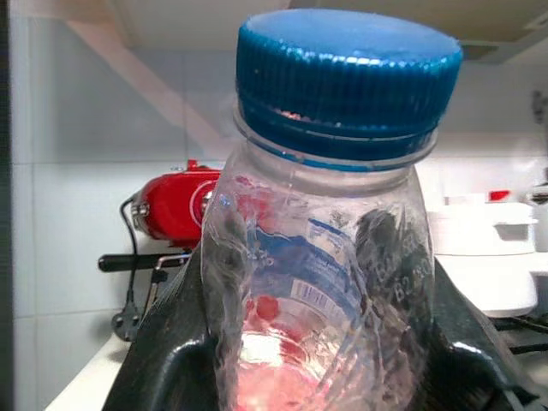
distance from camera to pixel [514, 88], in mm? approximately 835 mm
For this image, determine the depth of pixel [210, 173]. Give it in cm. approximately 49.2 cm
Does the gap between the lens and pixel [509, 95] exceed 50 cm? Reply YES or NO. YES
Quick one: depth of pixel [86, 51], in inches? approximately 25.4 in
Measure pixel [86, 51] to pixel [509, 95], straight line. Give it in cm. approximately 93.8 cm
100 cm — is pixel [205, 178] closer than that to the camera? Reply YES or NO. YES
